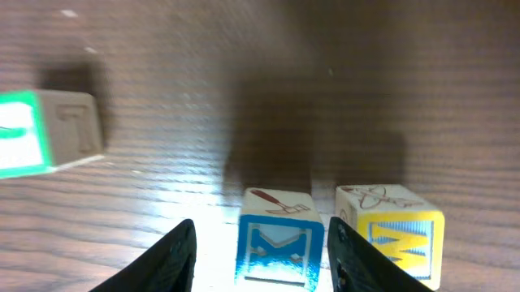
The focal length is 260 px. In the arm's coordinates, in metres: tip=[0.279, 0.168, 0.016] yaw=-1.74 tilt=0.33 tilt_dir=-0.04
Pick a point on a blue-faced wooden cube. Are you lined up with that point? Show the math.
Blue-faced wooden cube: at (280, 228)
Spot straight below the gripper: (257, 241)
Gap right in the picture ~ 0.008 m
Gap up in the picture ~ 0.005 m
Picture right, in the arm's axes = (cos(yaw), sin(yaw)) = (cos(-1.74), sin(-1.74)) = (-0.168, -0.986)
Picture up, in the arm's axes = (-sin(yaw), cos(yaw)) = (0.986, -0.168)
Move = gap right * picture right + gap up * picture up = 0.008 * (-0.168, -0.986) + 0.005 * (0.986, -0.168) = (0.004, -0.009) m
Goal = tip + move = (0.279, 0.168) + (0.004, -0.009) = (0.283, 0.159) m
Distance to move = sqrt(0.004**2 + (-0.009)**2) = 0.010 m
Lined up (within 0.02 m)? 0.010 < 0.02, so yes
